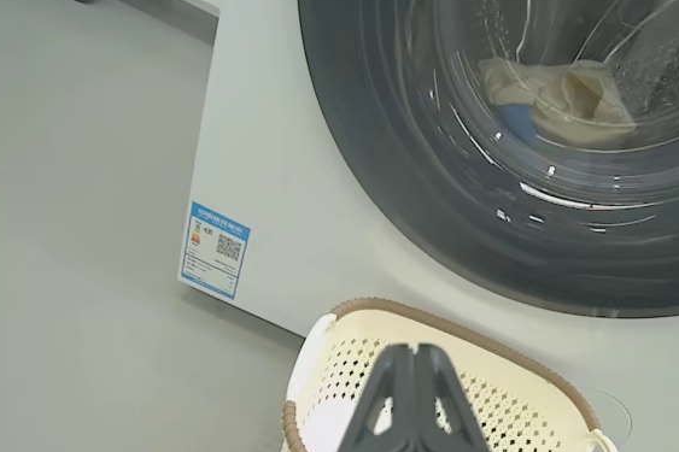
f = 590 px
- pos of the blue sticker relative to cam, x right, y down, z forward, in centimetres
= -19.6, -4.2, 59.8
